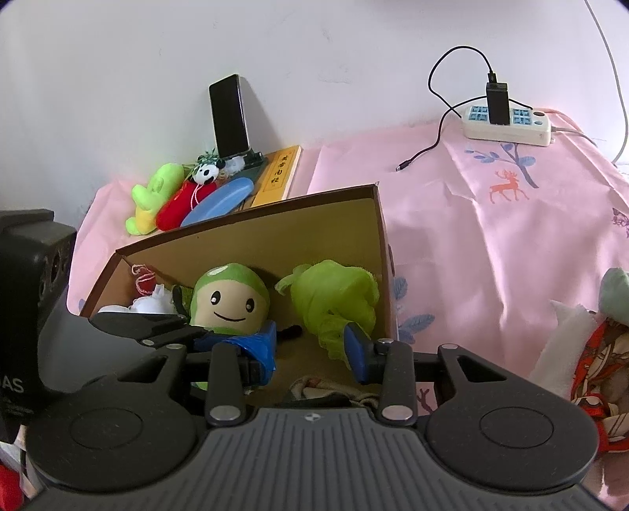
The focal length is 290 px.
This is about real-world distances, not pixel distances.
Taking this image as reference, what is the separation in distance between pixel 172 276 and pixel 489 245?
1.217 feet

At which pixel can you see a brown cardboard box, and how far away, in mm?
(275, 206), 262 mm

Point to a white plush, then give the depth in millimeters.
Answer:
(151, 305), 272 millimeters

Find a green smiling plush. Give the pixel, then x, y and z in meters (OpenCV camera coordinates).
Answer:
(230, 301), at (-0.076, 0.041, 0.259)

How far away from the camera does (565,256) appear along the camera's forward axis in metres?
0.228

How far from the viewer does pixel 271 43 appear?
1.448 ft

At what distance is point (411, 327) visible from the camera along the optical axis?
0.254 meters

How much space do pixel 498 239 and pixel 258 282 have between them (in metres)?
0.264

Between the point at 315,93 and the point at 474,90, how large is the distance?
319 millimetres

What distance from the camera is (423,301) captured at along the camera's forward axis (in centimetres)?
26.7

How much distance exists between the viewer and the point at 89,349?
0.109 metres

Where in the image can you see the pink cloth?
[491,244]

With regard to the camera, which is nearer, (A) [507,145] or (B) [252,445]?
(B) [252,445]

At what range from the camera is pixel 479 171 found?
1.213 feet

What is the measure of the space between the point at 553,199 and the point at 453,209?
0.149 m

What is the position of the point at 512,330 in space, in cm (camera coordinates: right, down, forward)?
(17.2, 6.4, 20.6)

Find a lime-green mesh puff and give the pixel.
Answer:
(334, 299)

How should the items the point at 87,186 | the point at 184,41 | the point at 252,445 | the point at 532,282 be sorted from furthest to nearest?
the point at 87,186, the point at 184,41, the point at 532,282, the point at 252,445

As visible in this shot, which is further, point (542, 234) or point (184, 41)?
point (184, 41)

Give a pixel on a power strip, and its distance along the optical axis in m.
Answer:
[508,134], 0.384 m

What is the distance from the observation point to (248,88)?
1.686ft

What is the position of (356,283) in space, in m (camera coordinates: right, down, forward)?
(0.033, 0.021, 0.225)

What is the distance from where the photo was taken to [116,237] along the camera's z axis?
60.4 cm
